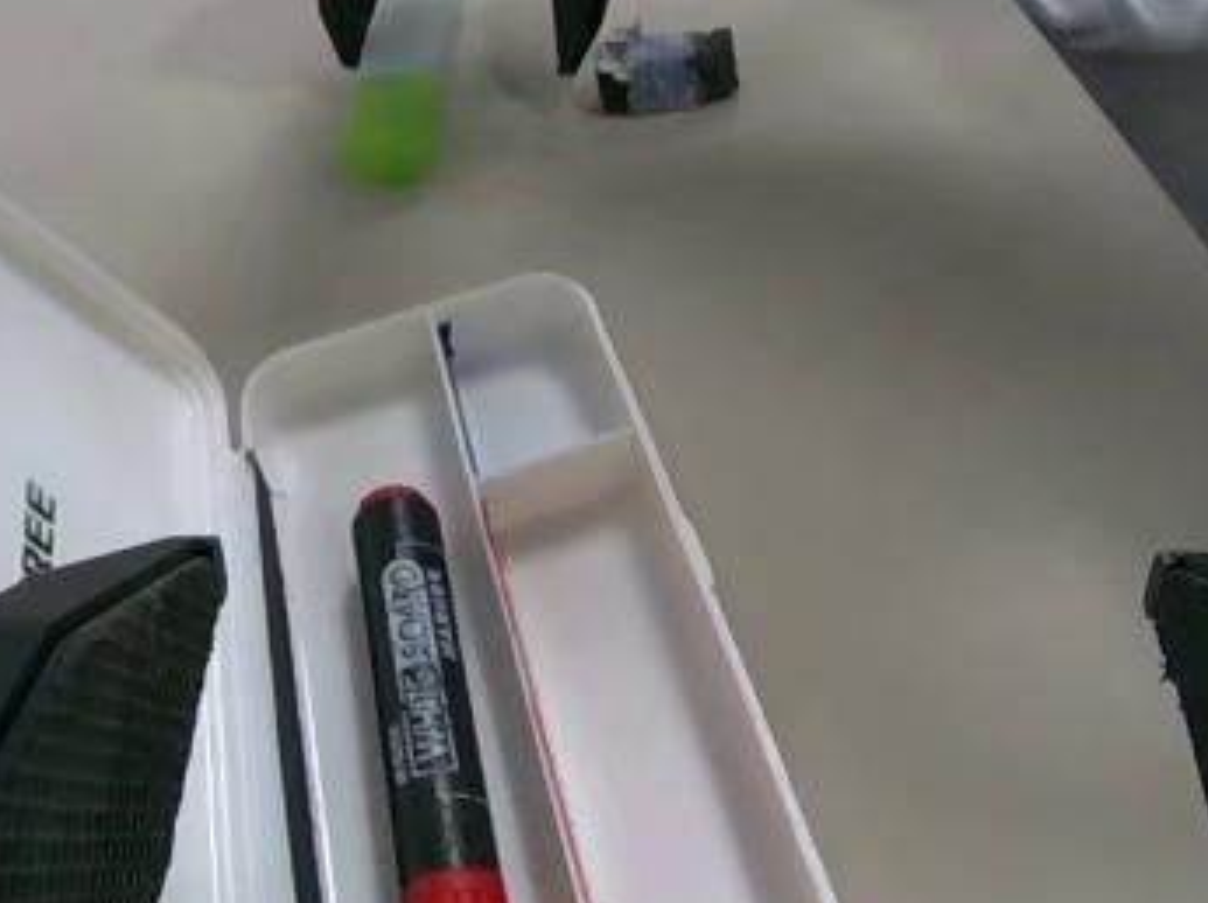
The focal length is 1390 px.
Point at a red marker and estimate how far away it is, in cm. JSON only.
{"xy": [432, 771], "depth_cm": 23.2}
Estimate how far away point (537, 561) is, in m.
0.275
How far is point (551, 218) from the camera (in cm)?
36.2
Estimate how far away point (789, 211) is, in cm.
34.3
